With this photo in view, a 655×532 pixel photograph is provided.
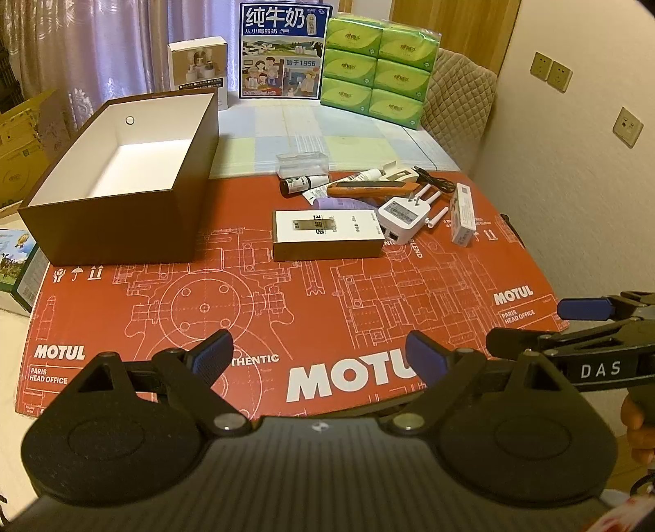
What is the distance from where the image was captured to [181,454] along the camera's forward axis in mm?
46

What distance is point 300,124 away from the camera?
65.8 centimetres

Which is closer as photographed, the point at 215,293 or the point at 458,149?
the point at 215,293

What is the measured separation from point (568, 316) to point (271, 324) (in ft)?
0.990

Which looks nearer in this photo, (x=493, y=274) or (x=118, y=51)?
(x=493, y=274)

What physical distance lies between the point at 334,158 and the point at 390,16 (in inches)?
22.38

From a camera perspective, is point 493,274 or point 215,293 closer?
point 215,293

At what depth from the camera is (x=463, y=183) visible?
57.9 centimetres

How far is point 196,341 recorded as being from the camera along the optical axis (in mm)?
304

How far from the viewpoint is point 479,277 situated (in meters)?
0.410

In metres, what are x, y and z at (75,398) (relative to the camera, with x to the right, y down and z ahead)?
(-0.063, 0.036, 0.054)

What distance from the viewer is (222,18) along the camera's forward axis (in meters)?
1.136

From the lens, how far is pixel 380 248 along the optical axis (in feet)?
1.321

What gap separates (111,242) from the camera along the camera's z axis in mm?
321

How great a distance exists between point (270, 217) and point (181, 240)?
0.482 ft

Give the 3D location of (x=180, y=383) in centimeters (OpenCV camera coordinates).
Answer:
(-3.9, 3.5, 7.4)

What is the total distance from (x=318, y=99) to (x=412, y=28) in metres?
0.332

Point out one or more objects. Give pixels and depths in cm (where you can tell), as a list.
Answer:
- brown box (118, 217): 29.4 cm
- flat white carton (327, 235): 38.3 cm
- slim white box (462, 215): 43.9 cm
- black cable (433, 178)
- red mat (245, 295): 35.3 cm
- orange knife (368, 189): 46.1 cm
